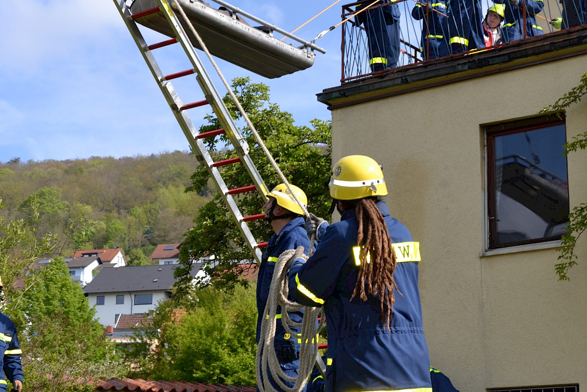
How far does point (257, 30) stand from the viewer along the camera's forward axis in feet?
24.2

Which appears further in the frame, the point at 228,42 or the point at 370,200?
the point at 228,42

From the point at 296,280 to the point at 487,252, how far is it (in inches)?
162

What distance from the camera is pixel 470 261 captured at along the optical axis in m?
7.34

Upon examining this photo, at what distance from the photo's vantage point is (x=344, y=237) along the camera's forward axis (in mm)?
3471

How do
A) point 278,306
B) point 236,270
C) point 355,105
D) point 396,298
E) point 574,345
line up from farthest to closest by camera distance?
point 236,270 > point 355,105 > point 574,345 > point 278,306 > point 396,298

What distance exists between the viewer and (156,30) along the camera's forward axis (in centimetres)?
733

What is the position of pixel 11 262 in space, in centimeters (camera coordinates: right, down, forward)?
(-349, 83, 934)

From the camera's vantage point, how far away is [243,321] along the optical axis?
68.0 ft

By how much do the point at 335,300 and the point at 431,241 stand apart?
13.9 feet

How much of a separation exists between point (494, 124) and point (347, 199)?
4422 mm

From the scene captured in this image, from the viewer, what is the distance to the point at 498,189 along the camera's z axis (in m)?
7.51

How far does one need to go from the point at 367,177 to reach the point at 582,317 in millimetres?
3935

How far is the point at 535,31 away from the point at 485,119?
1.36 m

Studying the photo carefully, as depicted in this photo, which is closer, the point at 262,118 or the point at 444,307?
the point at 444,307

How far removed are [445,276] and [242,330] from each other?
13.8 metres

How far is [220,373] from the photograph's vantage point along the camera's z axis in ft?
65.5

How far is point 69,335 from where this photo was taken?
12547 mm

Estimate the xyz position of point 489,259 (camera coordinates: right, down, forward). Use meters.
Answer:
(1.89, 0.61, 7.24)

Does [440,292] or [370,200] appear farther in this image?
[440,292]

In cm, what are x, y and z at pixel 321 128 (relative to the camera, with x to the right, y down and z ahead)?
(59, -143, 1597)

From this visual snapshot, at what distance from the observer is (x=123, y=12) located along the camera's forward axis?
7.04 m

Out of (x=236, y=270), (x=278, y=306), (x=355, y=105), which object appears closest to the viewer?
(x=278, y=306)
